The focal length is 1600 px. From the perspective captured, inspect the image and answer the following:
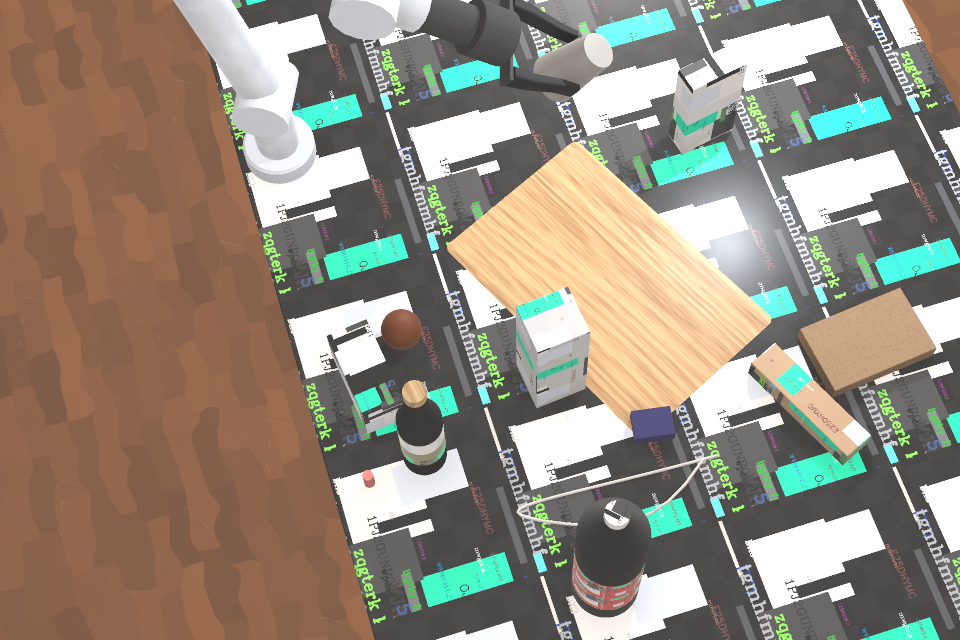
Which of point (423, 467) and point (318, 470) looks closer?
point (423, 467)

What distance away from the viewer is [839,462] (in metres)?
2.161

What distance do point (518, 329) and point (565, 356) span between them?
2.90 inches

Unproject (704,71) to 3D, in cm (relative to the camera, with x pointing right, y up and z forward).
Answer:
(31.0, 34.3, 221.2)

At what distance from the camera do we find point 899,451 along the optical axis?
216.5 centimetres

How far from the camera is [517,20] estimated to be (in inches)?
77.74

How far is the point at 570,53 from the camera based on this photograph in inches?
80.03

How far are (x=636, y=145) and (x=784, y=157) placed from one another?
217 mm

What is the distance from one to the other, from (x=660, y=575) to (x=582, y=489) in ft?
0.505

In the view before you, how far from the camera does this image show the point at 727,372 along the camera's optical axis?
2.219m

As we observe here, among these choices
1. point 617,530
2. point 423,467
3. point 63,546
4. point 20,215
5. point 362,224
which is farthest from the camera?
point 20,215

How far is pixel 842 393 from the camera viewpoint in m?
2.200

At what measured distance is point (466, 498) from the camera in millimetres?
2154

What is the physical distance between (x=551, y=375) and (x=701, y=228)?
0.362m

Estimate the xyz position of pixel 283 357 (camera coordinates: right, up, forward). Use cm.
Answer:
(-37.6, -7.2, 307.2)

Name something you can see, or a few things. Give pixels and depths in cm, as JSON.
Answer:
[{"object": "block", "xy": [652, 425], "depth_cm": 216.5}, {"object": "cup", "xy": [575, 62], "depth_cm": 202.8}]

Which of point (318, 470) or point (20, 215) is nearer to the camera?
point (318, 470)

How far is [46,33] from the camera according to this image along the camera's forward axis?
3.393m
